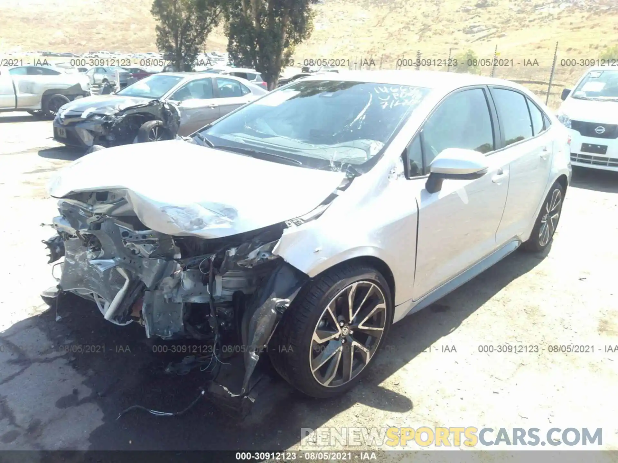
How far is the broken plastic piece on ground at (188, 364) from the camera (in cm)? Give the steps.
Edge pixels: (164, 370), (212, 359)
Physical span ≈ 28.8 cm
Apparent span = sqrt((212 - 164)^2 + (370 - 359)^2) = 49 px
Focal length ≈ 490 px
Distance from the camera = focal length * physical span / apparent span = 490 * 28.8 / 49 = 288.0 cm
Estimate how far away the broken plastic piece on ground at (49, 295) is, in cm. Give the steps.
Edge pixels: (51, 286), (51, 306)
Physical span ≈ 15.2 cm
Apparent span = 306 - 286 = 20 px
Distance from the camera = focal length * physical span / apparent span = 490 * 15.2 / 20 = 372.4 cm
